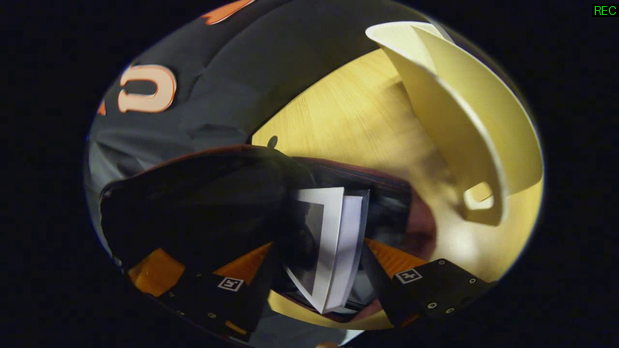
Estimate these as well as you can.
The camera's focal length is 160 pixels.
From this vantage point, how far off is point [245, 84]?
The camera is 333 millimeters from point [245, 84].
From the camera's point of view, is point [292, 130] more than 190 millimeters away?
Yep.
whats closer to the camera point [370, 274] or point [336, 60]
The closer one is point [370, 274].
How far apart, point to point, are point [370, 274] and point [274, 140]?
About 464 millimeters apart.
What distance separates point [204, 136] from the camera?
Roughly 510 millimeters from the viewpoint.
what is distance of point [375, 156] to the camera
257 millimeters or so.
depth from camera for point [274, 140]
473 millimeters from the camera.
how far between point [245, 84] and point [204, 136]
They're about 322 millimeters apart.
